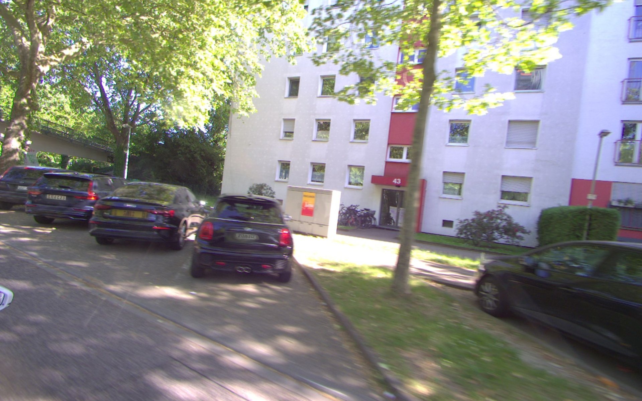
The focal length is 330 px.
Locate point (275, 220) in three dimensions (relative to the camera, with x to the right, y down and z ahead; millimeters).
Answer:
(-781, 178, 5515)

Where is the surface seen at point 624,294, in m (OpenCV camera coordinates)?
(3.19, 0.86, 3.48)

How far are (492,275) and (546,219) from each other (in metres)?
10.6

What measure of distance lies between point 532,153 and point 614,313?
15164 mm

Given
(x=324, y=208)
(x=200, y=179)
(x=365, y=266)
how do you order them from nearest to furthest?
(x=365, y=266), (x=324, y=208), (x=200, y=179)

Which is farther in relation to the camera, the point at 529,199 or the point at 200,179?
the point at 200,179

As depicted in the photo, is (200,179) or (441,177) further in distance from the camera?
(200,179)

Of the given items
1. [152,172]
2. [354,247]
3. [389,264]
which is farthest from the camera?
[152,172]

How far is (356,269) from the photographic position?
7053 millimetres

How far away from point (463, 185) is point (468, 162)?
118cm

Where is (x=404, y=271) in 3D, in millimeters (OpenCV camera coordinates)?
(1262, 913, 5080)

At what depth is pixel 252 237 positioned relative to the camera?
17.4 feet

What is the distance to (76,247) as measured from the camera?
22.0 feet

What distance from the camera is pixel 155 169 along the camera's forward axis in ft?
114

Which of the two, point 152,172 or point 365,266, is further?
point 152,172

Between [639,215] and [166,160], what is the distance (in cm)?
3715

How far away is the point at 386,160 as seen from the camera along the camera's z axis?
1960cm

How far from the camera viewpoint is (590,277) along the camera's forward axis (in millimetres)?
3966

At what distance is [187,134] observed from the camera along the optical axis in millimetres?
34800

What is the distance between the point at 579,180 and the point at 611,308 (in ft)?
50.0

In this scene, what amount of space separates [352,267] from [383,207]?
13066 mm

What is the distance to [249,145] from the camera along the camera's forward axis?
23561mm

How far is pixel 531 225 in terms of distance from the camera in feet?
53.4
